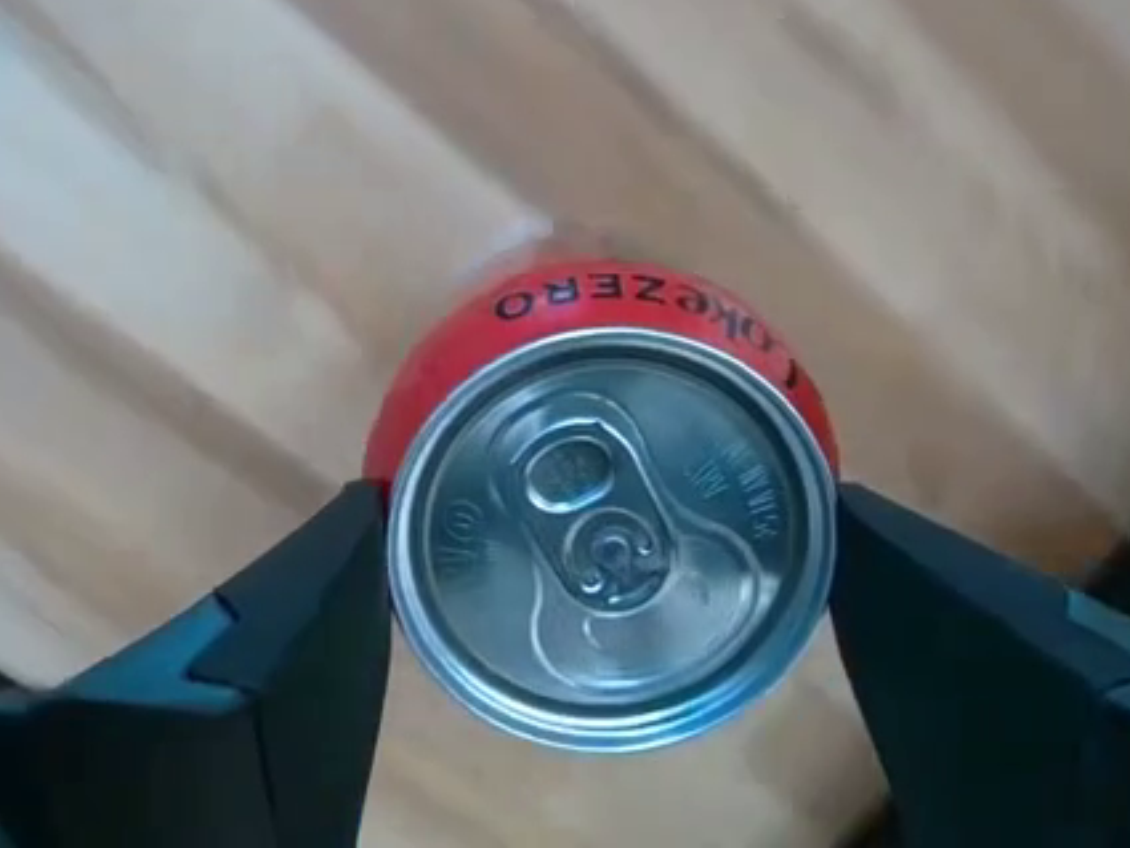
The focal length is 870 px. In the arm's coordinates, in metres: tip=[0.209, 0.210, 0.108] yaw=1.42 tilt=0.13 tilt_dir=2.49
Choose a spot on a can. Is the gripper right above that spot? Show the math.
Can: at (604, 450)
Spot straight below the gripper: (629, 519)
Error right in the image ≈ -0.004 m
Error up in the image ≈ 0.012 m
Image right, in the arm's axes = (cos(yaw), sin(yaw)) = (cos(1.42), sin(1.42)) = (0.150, 0.989)
Image up, in the arm's axes = (-sin(yaw), cos(yaw)) = (-0.989, 0.150)
Move = error right × image right + error up × image up = -0.004 × (0.150, 0.989) + 0.012 × (-0.989, 0.150) = (-0.012, -0.002) m
Target = tip + move = (0.209, 0.210) + (-0.012, -0.002) = (0.197, 0.208) m
Distance to move = √((-0.012)² + (-0.002)²) = 0.012 m
Lined up (within 0.02 m)? 0.012 < 0.02, so yes
